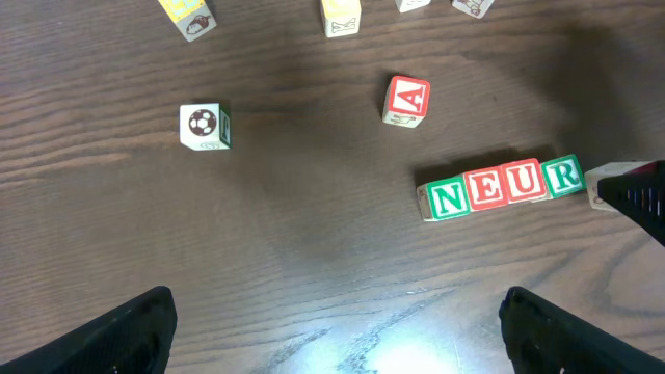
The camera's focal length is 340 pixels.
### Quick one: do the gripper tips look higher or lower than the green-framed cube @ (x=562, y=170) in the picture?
lower

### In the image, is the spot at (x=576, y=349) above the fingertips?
no

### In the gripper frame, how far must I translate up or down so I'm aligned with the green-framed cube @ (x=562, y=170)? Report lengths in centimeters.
2.8 centimetres down

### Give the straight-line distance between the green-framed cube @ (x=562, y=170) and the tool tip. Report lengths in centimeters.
approx 24.2 centimetres

